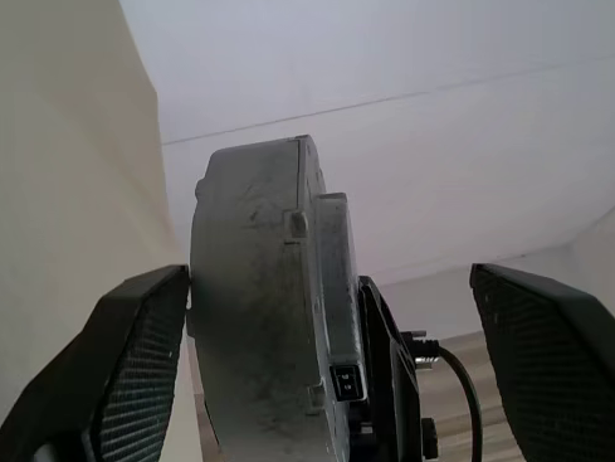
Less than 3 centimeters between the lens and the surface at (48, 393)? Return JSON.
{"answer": false}

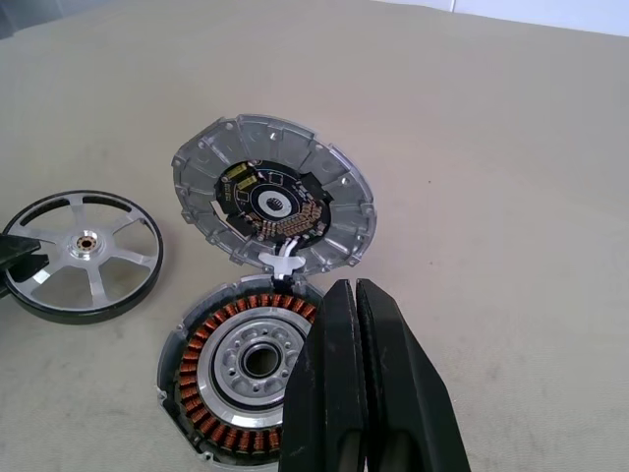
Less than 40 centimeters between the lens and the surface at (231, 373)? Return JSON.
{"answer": true}

